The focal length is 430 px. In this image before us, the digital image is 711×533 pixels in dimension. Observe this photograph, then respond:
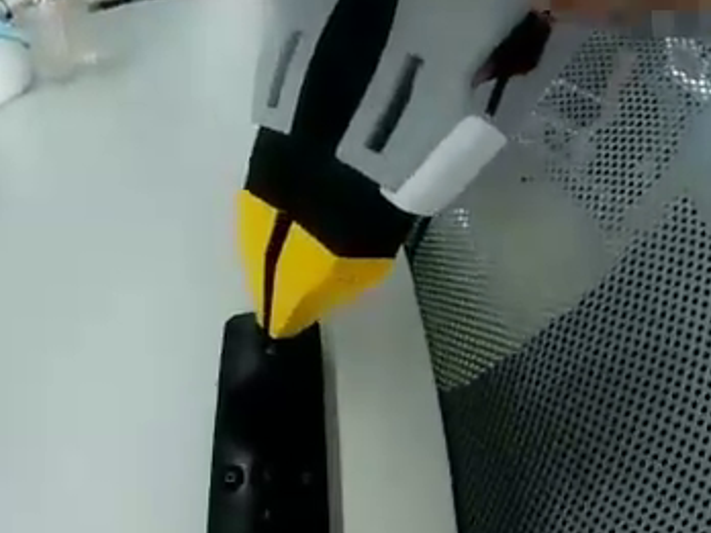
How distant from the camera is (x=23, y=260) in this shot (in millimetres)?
196

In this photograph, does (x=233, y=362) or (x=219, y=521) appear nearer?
(x=219, y=521)

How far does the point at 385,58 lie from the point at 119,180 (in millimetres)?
226

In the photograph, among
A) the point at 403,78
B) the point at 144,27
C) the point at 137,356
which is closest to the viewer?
the point at 403,78

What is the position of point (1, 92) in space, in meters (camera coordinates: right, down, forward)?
(-0.423, -0.271, 0.391)

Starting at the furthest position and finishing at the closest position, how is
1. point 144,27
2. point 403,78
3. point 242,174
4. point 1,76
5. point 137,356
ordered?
point 144,27
point 1,76
point 242,174
point 137,356
point 403,78

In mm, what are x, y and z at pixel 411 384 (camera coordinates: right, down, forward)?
(23, 47, 169)

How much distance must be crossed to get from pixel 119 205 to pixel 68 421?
146 millimetres

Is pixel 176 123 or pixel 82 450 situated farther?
pixel 176 123

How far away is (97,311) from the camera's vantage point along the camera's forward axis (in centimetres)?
17.4

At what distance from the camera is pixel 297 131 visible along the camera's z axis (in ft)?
0.400

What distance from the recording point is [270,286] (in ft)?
0.473

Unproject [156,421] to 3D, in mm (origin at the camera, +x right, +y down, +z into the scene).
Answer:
(-74, 56, 140)

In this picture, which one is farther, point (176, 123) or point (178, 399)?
point (176, 123)

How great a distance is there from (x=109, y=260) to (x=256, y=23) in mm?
610

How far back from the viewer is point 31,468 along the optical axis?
0.116 metres

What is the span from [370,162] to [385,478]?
10.5 centimetres

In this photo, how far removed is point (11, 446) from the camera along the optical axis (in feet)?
0.394

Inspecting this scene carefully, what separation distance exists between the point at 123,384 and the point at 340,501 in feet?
0.319

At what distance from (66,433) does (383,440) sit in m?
0.124

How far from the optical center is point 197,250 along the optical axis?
0.210m

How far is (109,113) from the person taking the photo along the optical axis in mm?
342

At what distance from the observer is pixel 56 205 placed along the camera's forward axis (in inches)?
9.22
